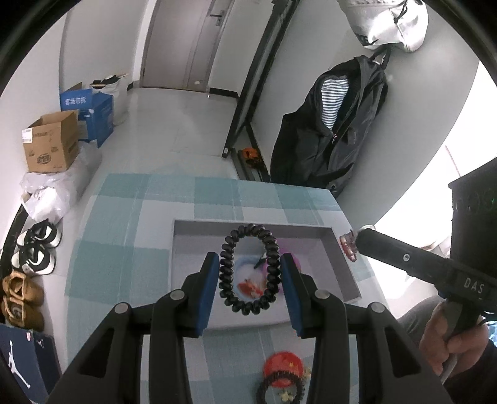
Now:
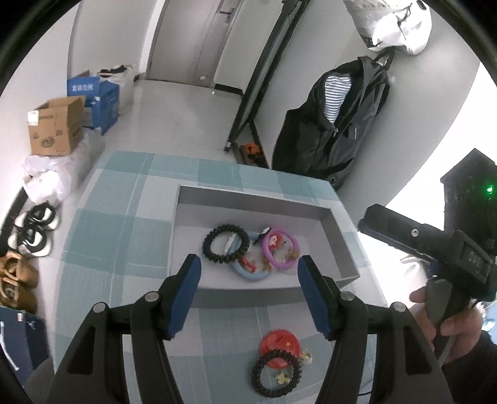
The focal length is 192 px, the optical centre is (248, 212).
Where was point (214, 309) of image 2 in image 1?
[218, 335]
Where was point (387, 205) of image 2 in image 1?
[390, 210]
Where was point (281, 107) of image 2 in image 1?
[277, 108]
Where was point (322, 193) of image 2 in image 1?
[323, 203]
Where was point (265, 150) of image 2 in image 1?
[263, 155]
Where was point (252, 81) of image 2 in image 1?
[247, 84]
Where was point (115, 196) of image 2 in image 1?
[111, 224]
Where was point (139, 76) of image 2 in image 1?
[132, 85]
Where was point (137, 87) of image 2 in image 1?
[132, 95]
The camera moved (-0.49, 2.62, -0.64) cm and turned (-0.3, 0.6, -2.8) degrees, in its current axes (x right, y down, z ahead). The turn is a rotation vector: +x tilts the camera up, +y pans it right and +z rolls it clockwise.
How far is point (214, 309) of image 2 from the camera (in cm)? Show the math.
Same point in image 1: (218, 335)
Lens distortion: too large to triangulate
Depth by eye ≈ 16.4 cm
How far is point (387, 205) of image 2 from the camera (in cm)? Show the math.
Same point in image 1: (390, 210)
Lens distortion: too large to triangulate
Depth by eye ≈ 36.3 cm
